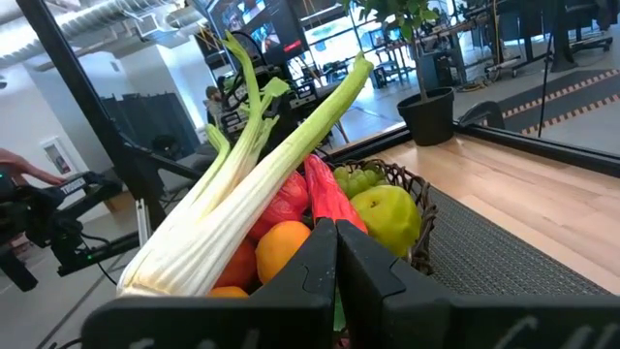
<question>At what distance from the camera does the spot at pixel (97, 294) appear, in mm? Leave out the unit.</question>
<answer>2802</answer>
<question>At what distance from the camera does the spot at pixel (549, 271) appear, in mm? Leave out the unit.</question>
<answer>288</answer>
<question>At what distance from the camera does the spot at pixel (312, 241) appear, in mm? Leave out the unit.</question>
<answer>85</answer>
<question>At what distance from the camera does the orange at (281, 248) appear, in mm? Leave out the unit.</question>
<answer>235</answer>
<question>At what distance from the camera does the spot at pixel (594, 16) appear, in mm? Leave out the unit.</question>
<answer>3868</answer>
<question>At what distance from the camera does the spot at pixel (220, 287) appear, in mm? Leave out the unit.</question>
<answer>253</answer>
